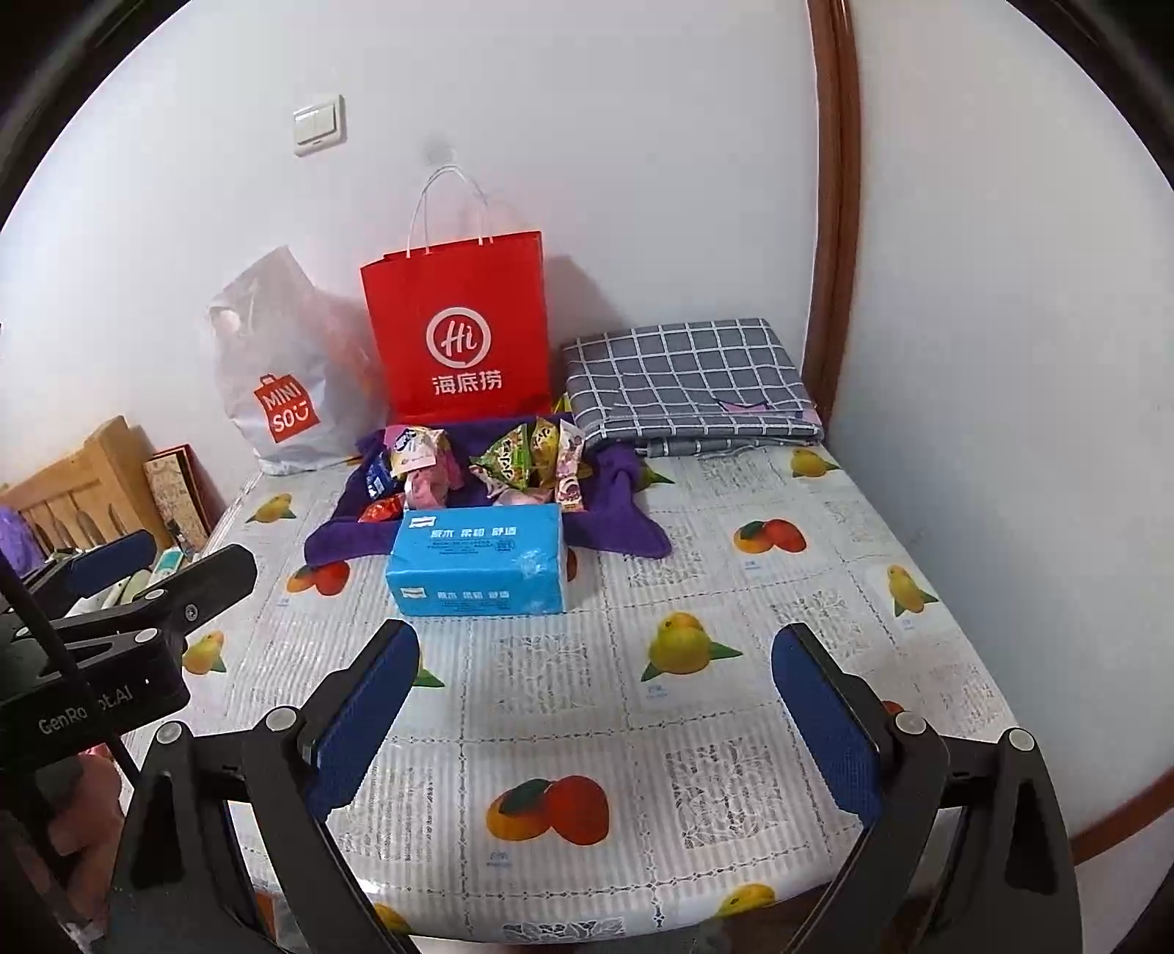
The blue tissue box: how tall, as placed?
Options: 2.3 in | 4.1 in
2.3 in
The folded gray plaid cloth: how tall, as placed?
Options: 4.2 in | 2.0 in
4.2 in
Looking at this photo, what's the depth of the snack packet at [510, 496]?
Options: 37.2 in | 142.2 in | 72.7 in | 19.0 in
19.0 in
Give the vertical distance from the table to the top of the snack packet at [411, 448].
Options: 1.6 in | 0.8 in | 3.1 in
3.1 in
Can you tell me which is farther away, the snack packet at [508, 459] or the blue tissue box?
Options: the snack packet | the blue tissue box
the snack packet
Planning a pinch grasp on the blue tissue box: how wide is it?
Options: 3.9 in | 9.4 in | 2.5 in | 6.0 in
3.9 in
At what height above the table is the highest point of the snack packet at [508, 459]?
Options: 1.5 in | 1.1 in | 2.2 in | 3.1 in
3.1 in
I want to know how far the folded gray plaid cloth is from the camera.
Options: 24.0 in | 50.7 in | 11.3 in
24.0 in
